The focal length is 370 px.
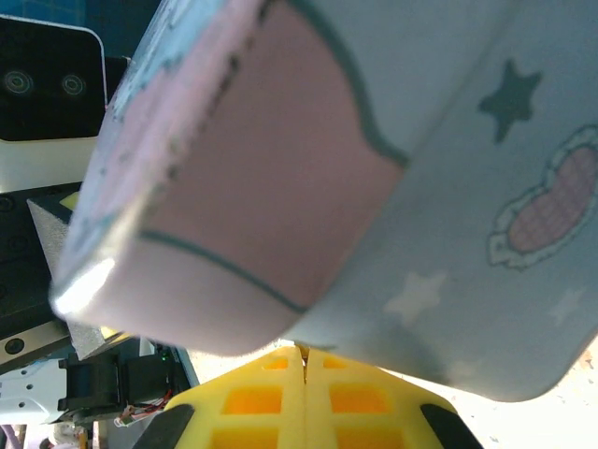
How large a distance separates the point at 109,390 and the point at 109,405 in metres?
0.02

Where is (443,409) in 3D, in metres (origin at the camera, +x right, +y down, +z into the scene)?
(0.024, 0.030, 0.061)

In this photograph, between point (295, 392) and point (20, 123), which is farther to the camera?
point (20, 123)

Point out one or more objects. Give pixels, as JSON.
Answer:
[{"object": "tin", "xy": [420, 140]}, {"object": "key", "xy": [306, 353]}]

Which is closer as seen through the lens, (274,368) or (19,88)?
(274,368)

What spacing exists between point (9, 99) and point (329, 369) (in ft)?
0.48

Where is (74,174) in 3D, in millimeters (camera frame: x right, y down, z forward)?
(-95, -23, 152)

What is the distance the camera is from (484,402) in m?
0.13

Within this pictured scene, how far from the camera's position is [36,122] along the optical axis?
13.9 centimetres

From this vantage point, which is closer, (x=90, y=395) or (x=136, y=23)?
(x=90, y=395)

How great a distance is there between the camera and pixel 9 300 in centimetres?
13.3

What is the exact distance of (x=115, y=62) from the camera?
15.4 cm

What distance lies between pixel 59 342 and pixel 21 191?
64mm

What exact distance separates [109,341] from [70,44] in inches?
4.46

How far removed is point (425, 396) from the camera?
6.5 cm

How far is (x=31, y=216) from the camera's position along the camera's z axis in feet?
0.44

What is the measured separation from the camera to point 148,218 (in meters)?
0.04

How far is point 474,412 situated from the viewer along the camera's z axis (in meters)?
0.14
